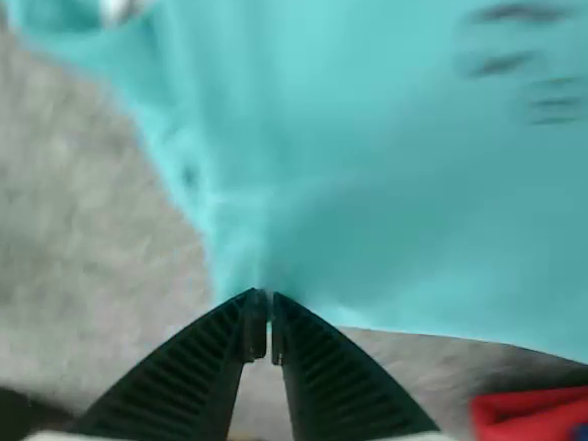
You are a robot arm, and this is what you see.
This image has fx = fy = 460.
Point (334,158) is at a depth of 4.9 in.
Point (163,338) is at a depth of 7.9 in.
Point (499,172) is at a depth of 4.9 in.
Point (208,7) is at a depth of 4.2 in.
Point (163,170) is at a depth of 5.5 in.
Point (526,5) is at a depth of 4.1 in.
